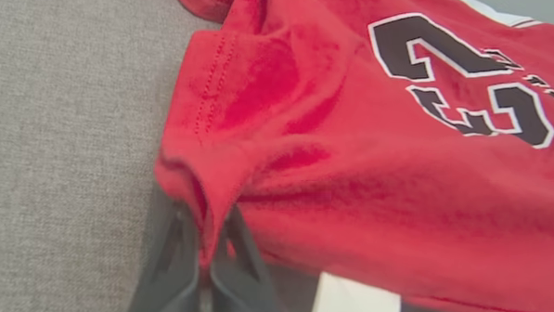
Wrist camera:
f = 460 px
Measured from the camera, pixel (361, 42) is 26.8cm away.
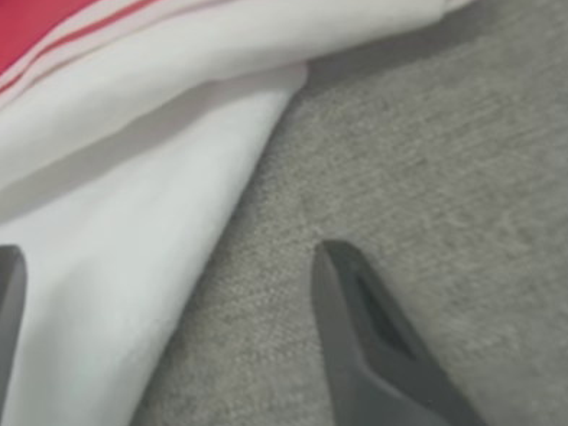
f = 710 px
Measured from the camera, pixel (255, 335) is 10.5cm away.
